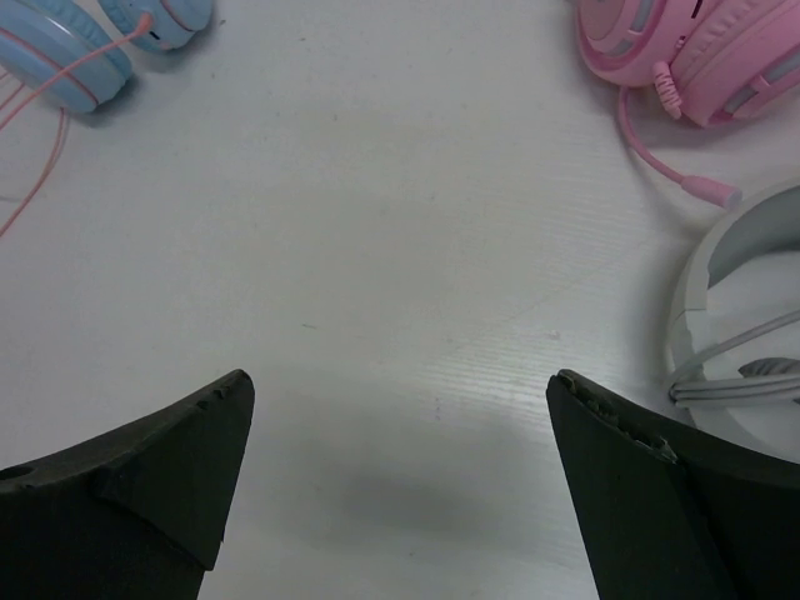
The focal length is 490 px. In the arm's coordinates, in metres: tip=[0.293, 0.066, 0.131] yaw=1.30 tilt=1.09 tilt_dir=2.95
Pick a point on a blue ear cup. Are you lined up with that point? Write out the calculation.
Blue ear cup: at (45, 34)
Where the gripper would land if lowered straight down: (436, 404)
Offset right in the image ≈ -0.225 m
Offset up in the image ≈ 0.223 m
Image right, in the arm's axes = (cos(yaw), sin(yaw)) = (cos(1.30), sin(1.30)) = (0.267, 0.964)
Image up, in the arm's axes = (-sin(yaw), cos(yaw)) = (-0.964, 0.267)
Move = offset right × image right + offset up × image up = -0.225 × (0.267, 0.964) + 0.223 × (-0.964, 0.267) = (-0.275, -0.157) m
Target = tip + move = (0.293, 0.066) + (-0.275, -0.157) = (0.018, -0.091) m
Distance to move = √((-0.275)² + (-0.157)²) = 0.317 m
Lined up (within 0.02 m)? 0.317 ≥ 0.02, so no
